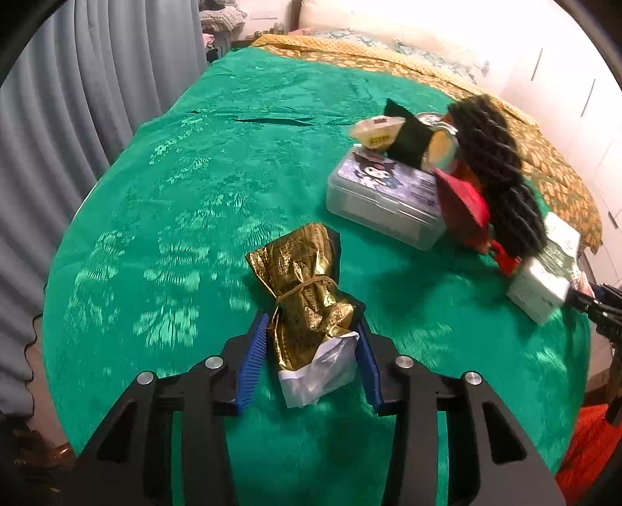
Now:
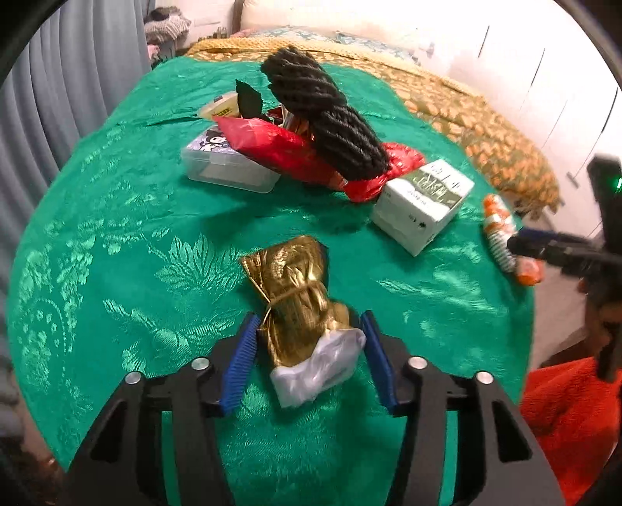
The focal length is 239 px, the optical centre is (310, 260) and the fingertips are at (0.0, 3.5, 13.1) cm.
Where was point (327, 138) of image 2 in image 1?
[513, 218]
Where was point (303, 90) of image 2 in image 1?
[500, 158]
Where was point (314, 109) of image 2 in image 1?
[506, 183]
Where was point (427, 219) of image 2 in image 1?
[554, 298]
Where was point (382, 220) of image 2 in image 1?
[518, 296]
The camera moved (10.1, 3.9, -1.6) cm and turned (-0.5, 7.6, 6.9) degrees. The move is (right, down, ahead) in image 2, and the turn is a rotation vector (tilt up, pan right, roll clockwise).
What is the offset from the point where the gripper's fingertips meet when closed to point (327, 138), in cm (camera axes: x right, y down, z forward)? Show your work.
Same point in image 1: (513, 218)
Lens distortion: too large to triangulate
Estimated depth ≈ 14.1 cm
Right of the camera ≈ 1.1 cm
Down from the camera ≈ -8.0 cm
From the fingertips = (right, down, depth) − fingertips = (1.1, -8.0, 14.1) − (0.0, 3.5, 13.1) = (1.1, -11.5, 1.0) cm
Between the fingers? no
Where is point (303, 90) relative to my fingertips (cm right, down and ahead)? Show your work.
Same point in image 1: (500, 158)
Lens distortion: too large to triangulate
Estimated depth ≈ 13.7 cm
Right of the camera ≈ -0.5 cm
Down from the camera ≈ -12.0 cm
From the fingertips = (right, down, depth) − fingertips = (-0.5, -12.0, 13.7) − (0.0, 3.5, 13.1) = (-0.5, -15.5, 0.6) cm
Between the fingers? no
